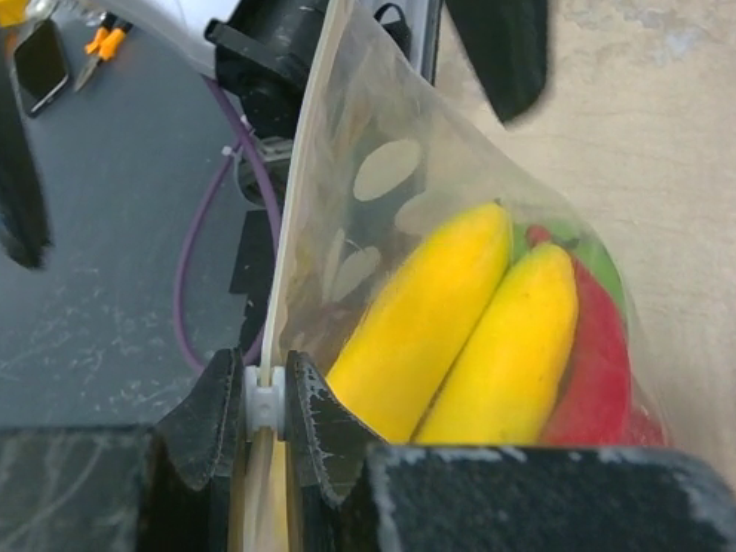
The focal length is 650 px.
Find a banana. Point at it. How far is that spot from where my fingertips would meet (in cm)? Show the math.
Where the fingertips would meet: pixel (266, 363), depth ≈ 14.6 cm
Banana: pixel (402, 347), depth ≈ 20.5 cm
Forward = object depth - fingertip depth = 20.5 - 14.6 = 5.9 cm
Right of the fingertips ≈ 4.2 cm
Down from the fingertips ≈ 1.0 cm
Straight-line distance = √(forward² + right² + down²) = √(5.9² + 4.2² + 1.0²) = 7.3 cm
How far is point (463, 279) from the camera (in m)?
0.215
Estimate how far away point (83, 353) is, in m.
0.523
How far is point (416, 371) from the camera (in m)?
0.204
